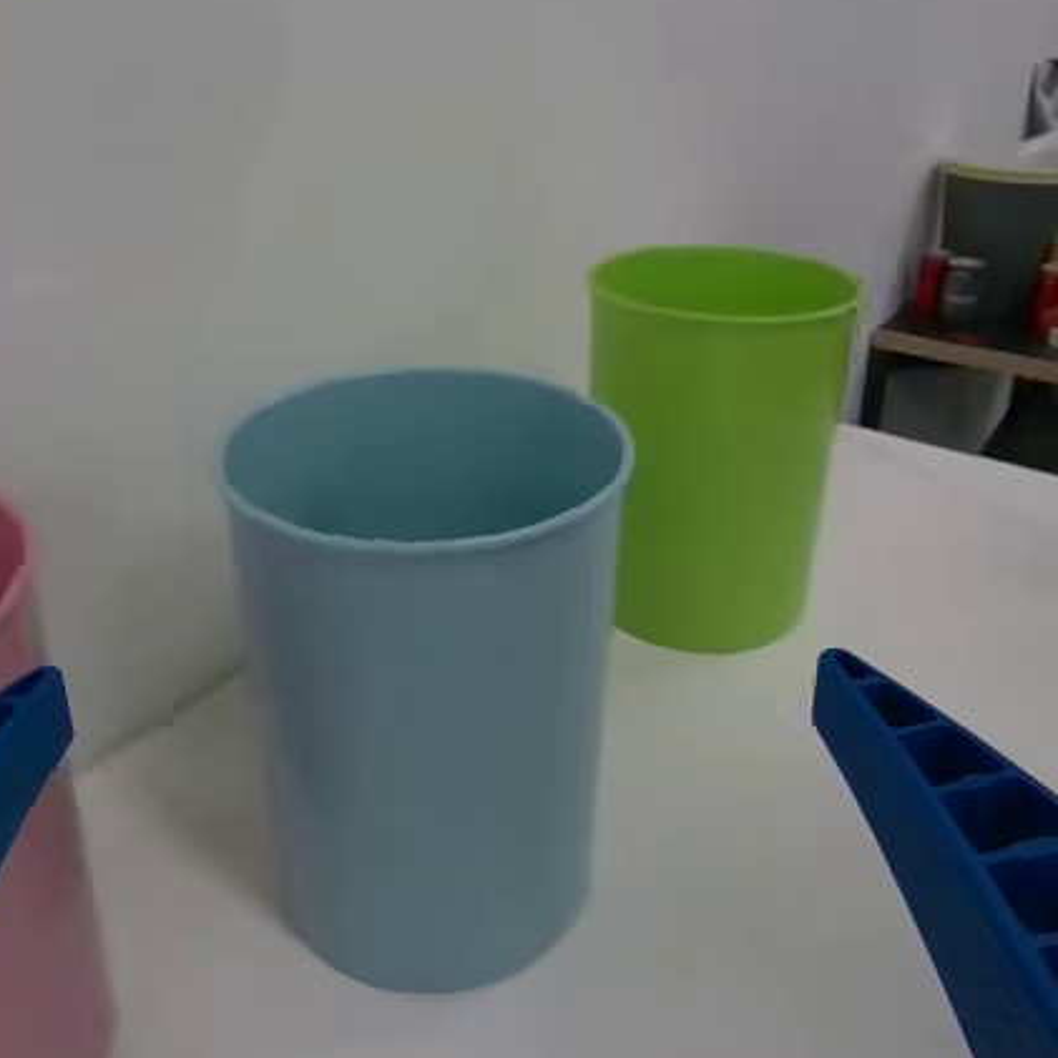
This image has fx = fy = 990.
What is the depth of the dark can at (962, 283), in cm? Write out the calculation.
Physical size ≈ 10.9 cm
Edges: (962, 257), (962, 325)
Apparent size = 325 - 257 = 68 px
Distance from the camera = focal length * physical size / apparent size = 990 * 10.9 / 68 = 158.7 cm
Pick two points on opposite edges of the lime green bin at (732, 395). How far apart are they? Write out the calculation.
Physical size ≈ 26.8 cm
Edges: (725, 250), (725, 649)
Apparent size = 649 - 250 = 399 px
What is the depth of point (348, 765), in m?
0.370
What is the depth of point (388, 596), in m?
0.331
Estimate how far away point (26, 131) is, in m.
0.436
